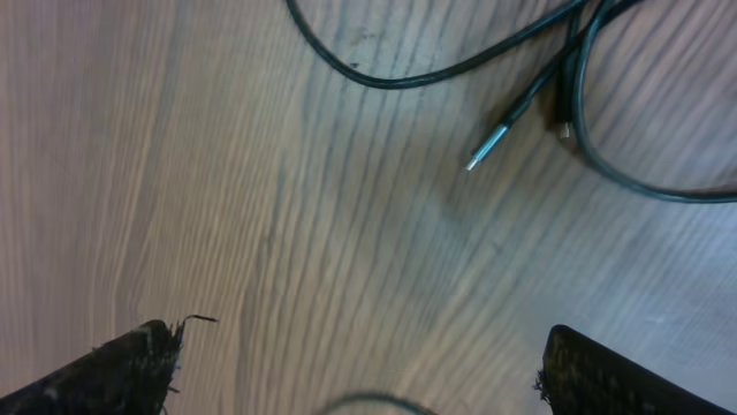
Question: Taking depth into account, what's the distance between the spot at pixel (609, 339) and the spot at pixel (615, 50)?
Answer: Approx. 15.3 cm

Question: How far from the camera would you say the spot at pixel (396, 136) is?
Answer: Approx. 20.5 cm

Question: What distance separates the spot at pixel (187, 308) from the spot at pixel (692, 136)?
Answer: Approx. 32.1 cm

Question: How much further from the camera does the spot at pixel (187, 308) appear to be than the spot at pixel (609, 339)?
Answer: Approx. 6.7 cm

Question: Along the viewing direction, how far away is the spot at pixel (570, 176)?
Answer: Approx. 19.0 cm

